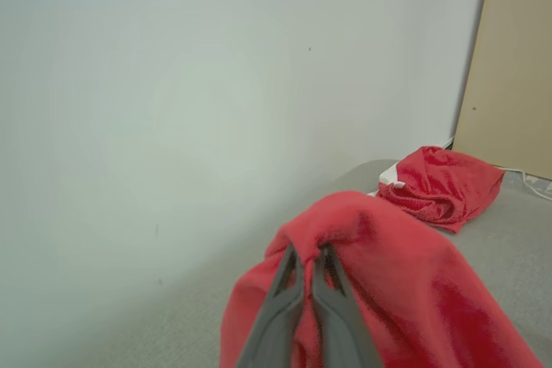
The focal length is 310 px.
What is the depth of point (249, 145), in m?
0.54
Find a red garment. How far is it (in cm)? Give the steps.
Position in the image: (452, 182)
Endpoints: (396, 165), (487, 207)
Size in pixels = √((487 - 396)² + (207 - 165)²) = 100 px
Physical size ≈ 14.1 cm
Distance = focal length · physical size / size in pixels = 310 · 14.1 / 100 = 43.7 cm
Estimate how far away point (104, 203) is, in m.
0.40
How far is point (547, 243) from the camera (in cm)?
39.3
